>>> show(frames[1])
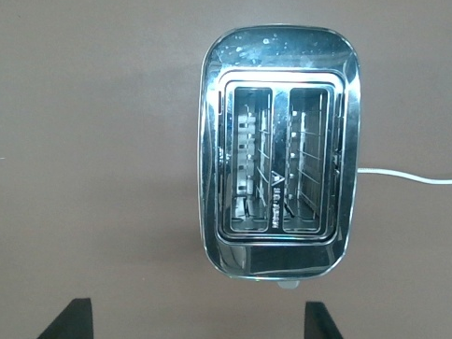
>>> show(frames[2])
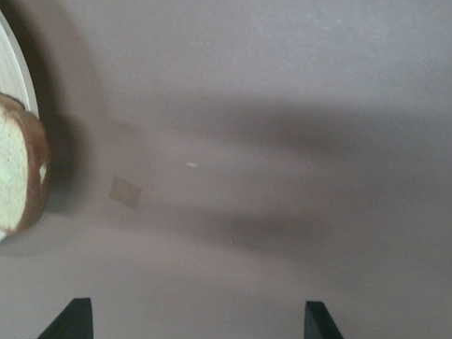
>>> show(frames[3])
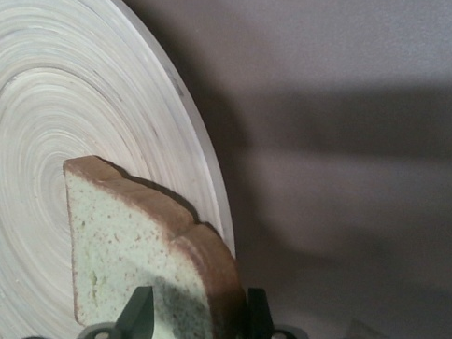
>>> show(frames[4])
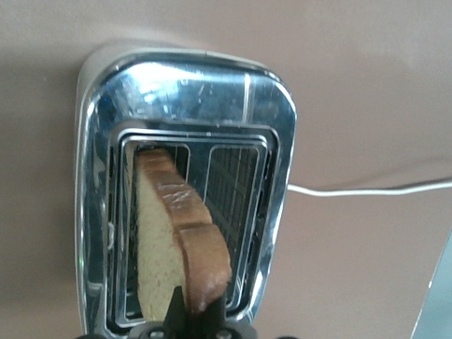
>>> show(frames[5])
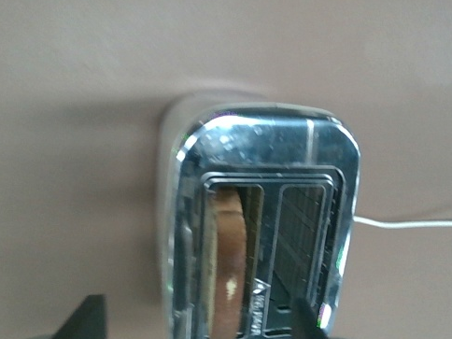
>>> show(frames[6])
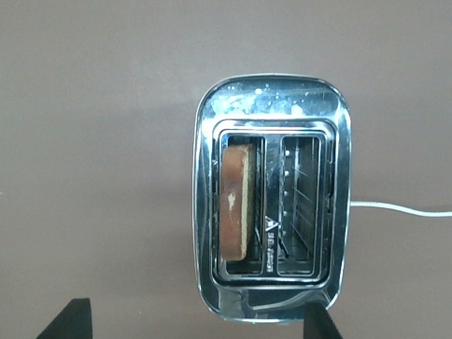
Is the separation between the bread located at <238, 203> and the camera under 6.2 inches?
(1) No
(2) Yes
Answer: 1
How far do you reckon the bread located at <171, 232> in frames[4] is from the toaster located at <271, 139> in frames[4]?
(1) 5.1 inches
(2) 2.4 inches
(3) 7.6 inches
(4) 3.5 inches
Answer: 1
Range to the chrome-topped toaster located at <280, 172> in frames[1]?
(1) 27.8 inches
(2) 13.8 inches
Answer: 2
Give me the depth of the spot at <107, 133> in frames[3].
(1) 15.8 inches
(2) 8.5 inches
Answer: 2
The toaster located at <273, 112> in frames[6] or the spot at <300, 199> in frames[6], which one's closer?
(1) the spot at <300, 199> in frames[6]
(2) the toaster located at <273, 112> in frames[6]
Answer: 2
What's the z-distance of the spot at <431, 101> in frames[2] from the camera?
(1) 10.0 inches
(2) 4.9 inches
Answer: 1
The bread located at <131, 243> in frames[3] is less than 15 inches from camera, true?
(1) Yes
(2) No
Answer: 1
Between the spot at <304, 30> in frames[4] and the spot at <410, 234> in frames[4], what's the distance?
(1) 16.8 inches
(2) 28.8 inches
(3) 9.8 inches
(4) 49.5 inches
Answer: 1
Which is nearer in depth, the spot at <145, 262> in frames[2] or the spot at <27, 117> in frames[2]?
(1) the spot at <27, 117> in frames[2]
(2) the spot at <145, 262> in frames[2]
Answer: 1
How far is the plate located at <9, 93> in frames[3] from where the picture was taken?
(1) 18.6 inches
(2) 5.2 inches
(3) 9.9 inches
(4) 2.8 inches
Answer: 3
